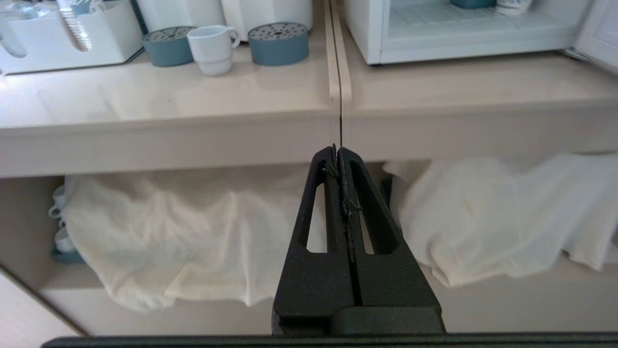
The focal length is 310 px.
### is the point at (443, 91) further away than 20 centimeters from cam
yes

